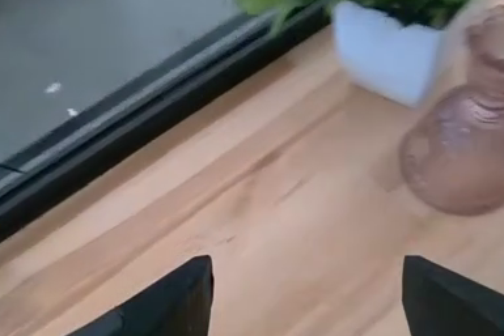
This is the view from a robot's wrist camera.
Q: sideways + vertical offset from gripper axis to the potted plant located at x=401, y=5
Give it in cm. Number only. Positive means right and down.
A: (5.1, -7.6)
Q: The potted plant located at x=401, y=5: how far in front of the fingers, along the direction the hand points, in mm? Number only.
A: 126
